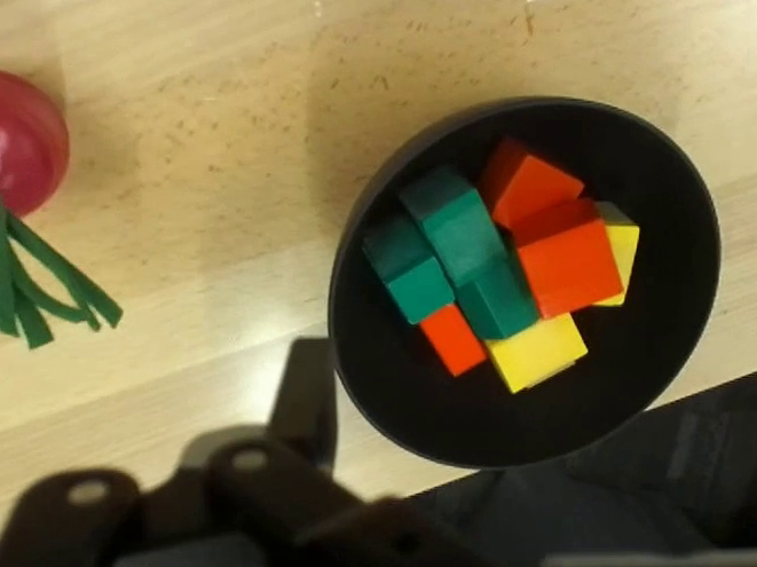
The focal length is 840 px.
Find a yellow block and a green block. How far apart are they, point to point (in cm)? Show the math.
Yellow block: at (544, 349), depth ≈ 38.2 cm
Green block: at (442, 203), depth ≈ 34.4 cm
Offset across the image ≈ 7.7 cm
Depth offset = 38.2 - 34.4 = 3.8 cm
Distance = √(offset across the image² + depth offset²) = √(7.7² + 3.8²) = 8.6 cm
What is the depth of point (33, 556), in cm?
9.3
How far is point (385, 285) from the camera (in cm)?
36.0
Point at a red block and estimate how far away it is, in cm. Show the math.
Position in the image: (565, 252)
Opposite edges: (549, 209), (585, 306)
Size in the image = √((585 - 549)² + (306 - 209)²) = 103 px
True size ≈ 4.4 cm
Distance from the camera = focal length × true size / size in the image = 840 × 4.4 / 103 = 35.9 cm
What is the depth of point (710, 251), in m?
0.350
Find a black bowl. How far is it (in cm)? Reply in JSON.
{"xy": [478, 426], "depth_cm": 39.2}
